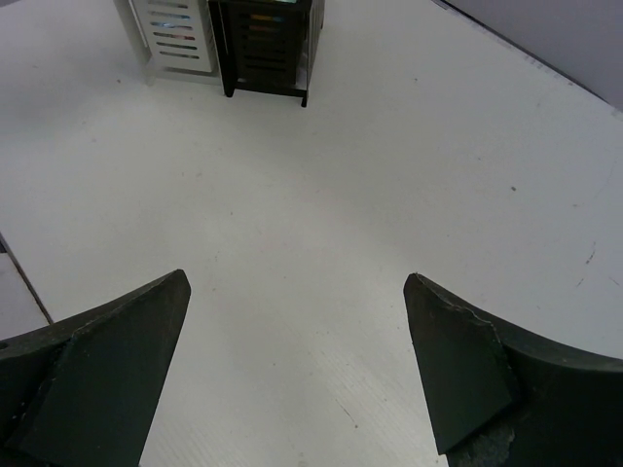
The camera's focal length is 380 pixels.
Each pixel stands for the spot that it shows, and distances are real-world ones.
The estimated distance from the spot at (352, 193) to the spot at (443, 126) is 16.6 cm.
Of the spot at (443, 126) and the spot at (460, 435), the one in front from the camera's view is the spot at (460, 435).
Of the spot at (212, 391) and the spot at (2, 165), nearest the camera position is the spot at (212, 391).
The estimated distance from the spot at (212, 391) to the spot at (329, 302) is 13.6 cm.
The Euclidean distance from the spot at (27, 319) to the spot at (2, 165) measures 20.2 cm.
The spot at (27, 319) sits 35.9 cm from the camera.
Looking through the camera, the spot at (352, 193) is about 44.5 cm away.
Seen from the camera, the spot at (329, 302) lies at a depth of 38.4 cm.
